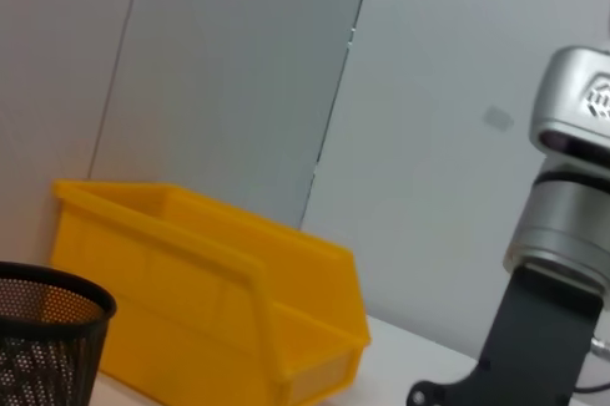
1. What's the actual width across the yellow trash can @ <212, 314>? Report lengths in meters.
0.238 m
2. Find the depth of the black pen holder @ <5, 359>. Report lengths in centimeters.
32.5 cm
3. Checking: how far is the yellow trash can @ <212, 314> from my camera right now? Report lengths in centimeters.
48.8 cm
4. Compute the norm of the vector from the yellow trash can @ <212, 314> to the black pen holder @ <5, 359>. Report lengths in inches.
7.0 in
